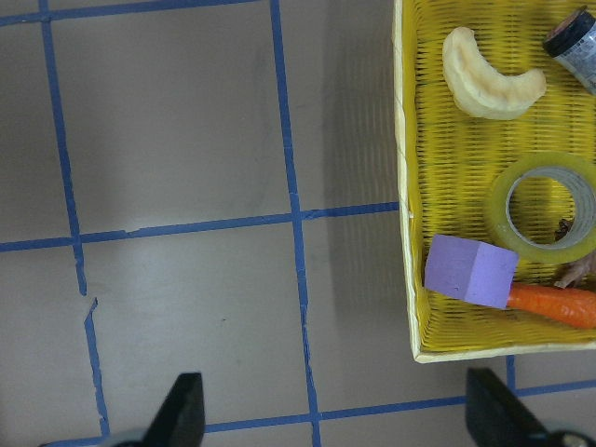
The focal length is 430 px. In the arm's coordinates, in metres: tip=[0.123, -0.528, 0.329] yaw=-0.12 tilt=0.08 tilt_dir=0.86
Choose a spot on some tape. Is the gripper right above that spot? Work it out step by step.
Tape: pixel (565, 168)
Spot straight below the gripper: (301, 264)
Offset right in the picture ≈ 0.260 m
Offset up in the picture ≈ 0.097 m
Picture right, in the arm's axes = (cos(yaw), sin(yaw)) = (cos(-0.12), sin(-0.12)) = (0.993, -0.120)
Picture up, in the arm's axes = (-sin(yaw), cos(yaw)) = (0.120, 0.993)
Move = offset right · picture right + offset up · picture up = 0.260 · (0.993, -0.120) + 0.097 · (0.120, 0.993) = (0.270, 0.065) m
Target = tip + move = (0.123, -0.528) + (0.270, 0.065) = (0.393, -0.463) m
Distance to move = √(0.270² + 0.065²) = 0.278 m
Lined up (within 0.02 m)? 0.278 ≥ 0.02, so no
